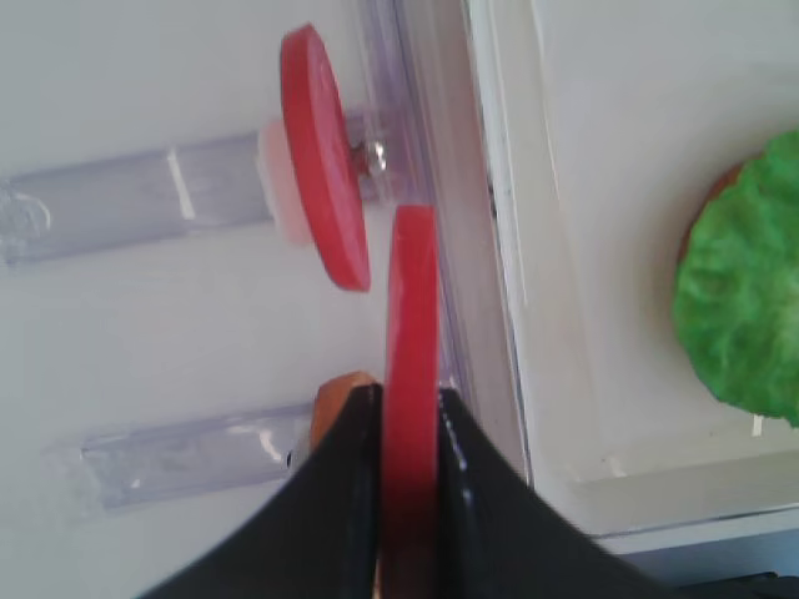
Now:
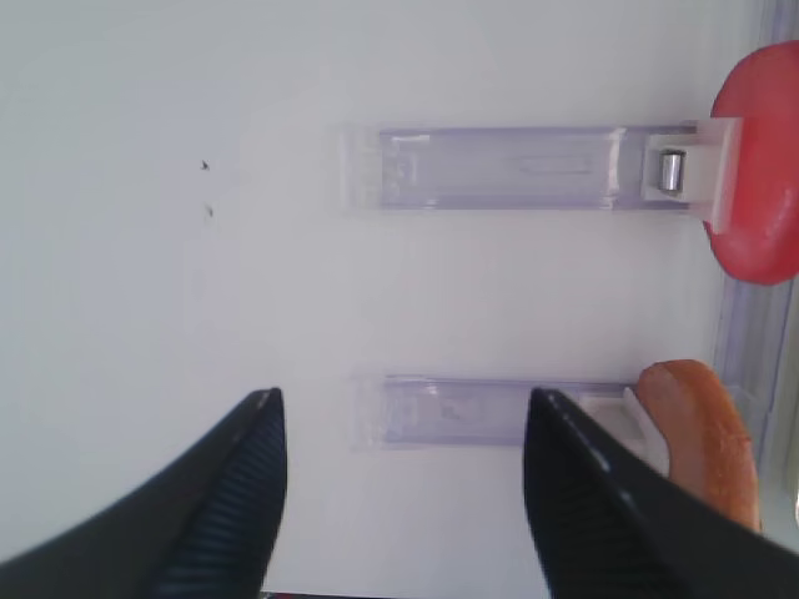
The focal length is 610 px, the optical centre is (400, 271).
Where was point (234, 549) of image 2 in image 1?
on the gripper
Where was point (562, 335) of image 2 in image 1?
[258, 361]
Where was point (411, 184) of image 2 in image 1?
[39, 232]
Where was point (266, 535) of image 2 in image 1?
on the gripper
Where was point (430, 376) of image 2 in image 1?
[132, 431]
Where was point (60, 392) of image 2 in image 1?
out of view
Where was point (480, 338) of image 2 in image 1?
[173, 382]
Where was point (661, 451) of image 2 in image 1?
hidden
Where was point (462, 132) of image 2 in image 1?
[75, 167]
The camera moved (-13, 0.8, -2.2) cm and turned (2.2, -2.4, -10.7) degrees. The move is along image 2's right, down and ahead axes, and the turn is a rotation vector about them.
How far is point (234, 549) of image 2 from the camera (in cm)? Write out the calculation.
Same point in image 1: it moves with the camera, so can't triangulate
Depth ~ 8.9 cm
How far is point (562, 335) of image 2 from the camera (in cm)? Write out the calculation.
Same point in image 1: (258, 361)
Lens distortion: small
With the camera's turn undone = (258, 361) rotated by (-2.2, 2.4, 10.7) degrees = (268, 358)
Disparity in x = 268 - 562 = -294 px
Pixels from centre = 268 - 400 = -132 px
Depth = (focal length * move right - pixels from centre * move ahead) / disparity = (610 * (-13) - (-132) * (-2.2)) / (-294) = (-7930 - 290.4) / (-294) = -8220.4 / (-294) = 28.0 cm
